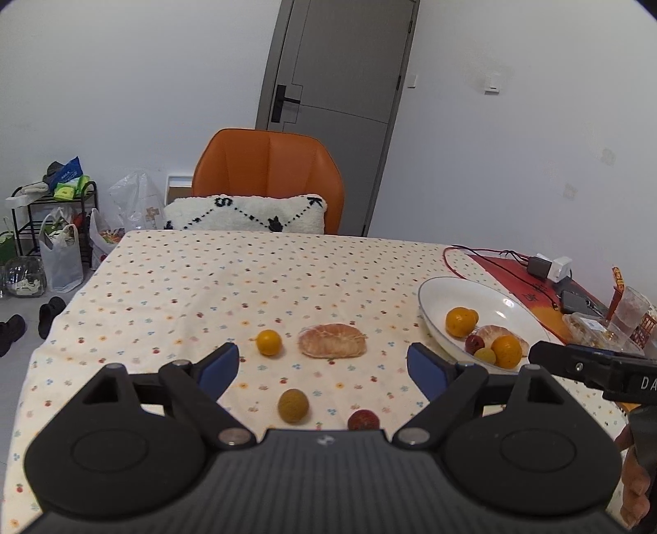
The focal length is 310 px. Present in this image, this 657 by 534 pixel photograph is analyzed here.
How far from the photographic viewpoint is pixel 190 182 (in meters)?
1.65

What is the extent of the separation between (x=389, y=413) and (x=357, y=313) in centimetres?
15.4

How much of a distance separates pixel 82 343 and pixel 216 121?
167.3 cm

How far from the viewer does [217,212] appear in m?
0.75

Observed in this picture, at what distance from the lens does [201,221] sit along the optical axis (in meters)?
0.73

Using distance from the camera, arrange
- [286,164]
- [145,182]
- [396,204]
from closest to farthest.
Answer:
[286,164] → [145,182] → [396,204]

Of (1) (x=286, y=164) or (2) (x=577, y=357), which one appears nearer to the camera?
(2) (x=577, y=357)

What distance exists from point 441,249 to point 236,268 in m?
0.46

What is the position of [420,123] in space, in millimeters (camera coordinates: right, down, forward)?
(561, -880, 1571)

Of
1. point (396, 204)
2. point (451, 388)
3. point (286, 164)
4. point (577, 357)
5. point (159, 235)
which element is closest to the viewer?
point (451, 388)

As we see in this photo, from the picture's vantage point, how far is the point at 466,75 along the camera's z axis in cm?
116.7

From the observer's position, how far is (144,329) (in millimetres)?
275

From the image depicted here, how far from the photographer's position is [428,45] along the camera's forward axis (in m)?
1.39

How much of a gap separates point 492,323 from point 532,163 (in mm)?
891

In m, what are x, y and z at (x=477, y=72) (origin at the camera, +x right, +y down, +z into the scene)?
(0.733, -0.967, 1.089)

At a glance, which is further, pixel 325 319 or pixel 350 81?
pixel 350 81

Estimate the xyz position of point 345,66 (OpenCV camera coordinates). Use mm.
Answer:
(131, -1278, 1564)

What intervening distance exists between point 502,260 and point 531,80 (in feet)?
2.74

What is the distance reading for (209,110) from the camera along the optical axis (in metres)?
1.50

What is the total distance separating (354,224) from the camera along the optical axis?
2.17 m

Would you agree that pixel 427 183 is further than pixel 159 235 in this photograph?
Yes

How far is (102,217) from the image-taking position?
1.56 m

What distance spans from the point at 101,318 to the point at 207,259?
0.619 feet
